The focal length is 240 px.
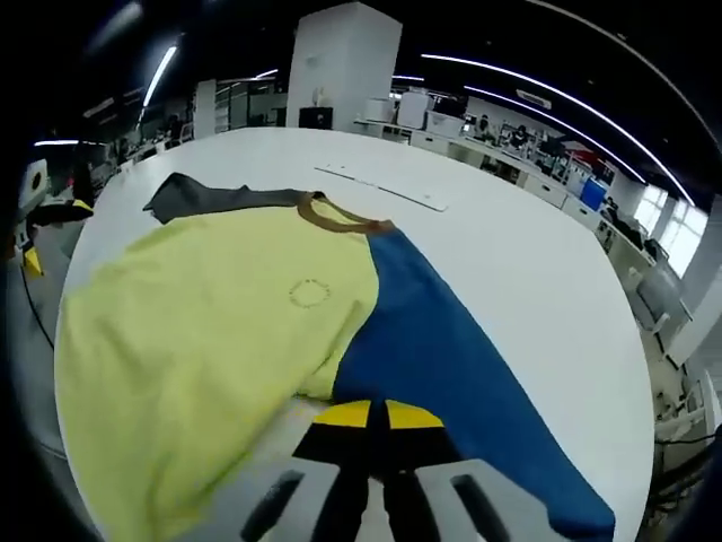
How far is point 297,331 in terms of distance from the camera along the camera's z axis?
5.81 inches

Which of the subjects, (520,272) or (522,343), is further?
(520,272)

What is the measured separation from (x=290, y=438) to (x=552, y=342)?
0.237 metres

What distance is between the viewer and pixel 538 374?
6.16 inches

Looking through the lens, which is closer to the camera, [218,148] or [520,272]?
[520,272]

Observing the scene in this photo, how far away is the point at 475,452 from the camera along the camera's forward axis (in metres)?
0.107

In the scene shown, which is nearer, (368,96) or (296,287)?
(296,287)

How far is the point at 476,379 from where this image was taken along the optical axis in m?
0.146

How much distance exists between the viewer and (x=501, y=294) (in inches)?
8.80

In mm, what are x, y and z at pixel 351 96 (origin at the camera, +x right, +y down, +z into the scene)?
(-255, -2276, 2115)

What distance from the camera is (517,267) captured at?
26.6 cm

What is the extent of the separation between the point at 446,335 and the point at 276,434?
0.133m

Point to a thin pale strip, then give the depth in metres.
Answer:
[380,189], 0.380 metres

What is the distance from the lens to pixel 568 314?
21.4cm

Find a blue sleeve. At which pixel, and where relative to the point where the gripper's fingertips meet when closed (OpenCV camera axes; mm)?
(451,368), offset (43, -1, 23)

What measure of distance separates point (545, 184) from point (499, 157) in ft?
1.646

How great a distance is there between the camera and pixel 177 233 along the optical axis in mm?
221

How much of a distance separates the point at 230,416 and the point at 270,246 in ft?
0.523

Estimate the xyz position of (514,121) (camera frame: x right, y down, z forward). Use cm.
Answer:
(311.3, -369.9, 354.7)

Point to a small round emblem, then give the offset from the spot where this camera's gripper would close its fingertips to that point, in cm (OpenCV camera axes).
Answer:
(307, 295), offset (-6.0, -5.1, 4.3)
